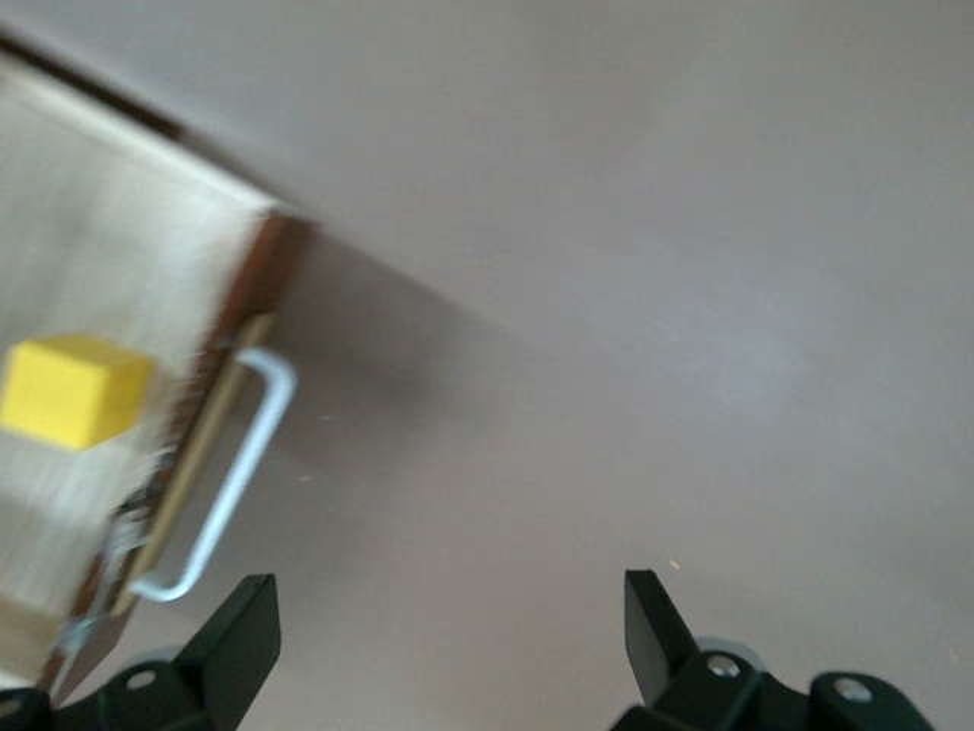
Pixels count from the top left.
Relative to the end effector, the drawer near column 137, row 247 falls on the left.
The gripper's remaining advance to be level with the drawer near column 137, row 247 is 0.203 m.
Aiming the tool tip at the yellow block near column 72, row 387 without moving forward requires 0.212 m left and 0.032 m up.
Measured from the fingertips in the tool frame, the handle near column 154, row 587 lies 0.190 m left, 0.094 m down and 0.180 m forward.
